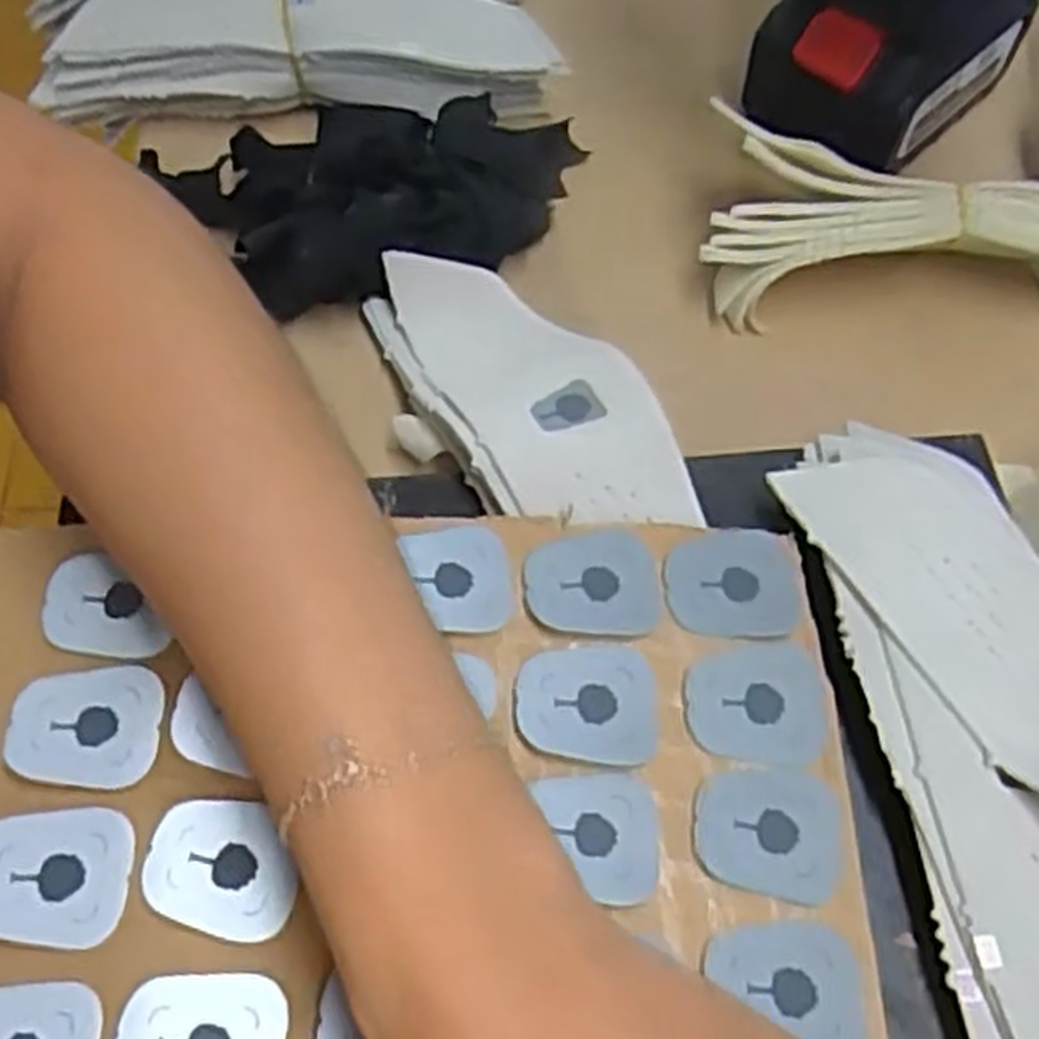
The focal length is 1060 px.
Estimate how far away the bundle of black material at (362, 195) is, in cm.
41.5
